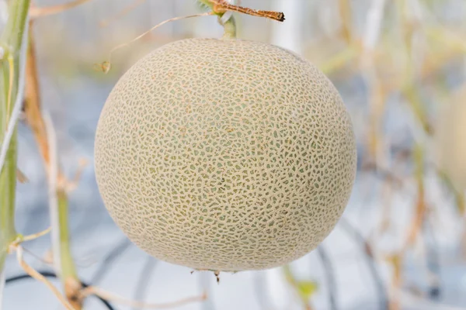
How far does the cantaloupe melon at (225, 155) lie from the point of view of this shot?
Estimated at 41.3 centimetres.
Find the real distance, not the image one, between the cantaloupe melon at (225, 155) and pixel (166, 110).
About 4.2 centimetres, straight-line.
So how far away from us is pixel (329, 111) in this picture?
The depth is 43.9 centimetres.
Where along the depth axis is pixel (259, 140), counting from the camera?
Roughly 41.4 centimetres.
What's the camera's distance to pixel (166, 110)?
Depth: 41.9 centimetres.
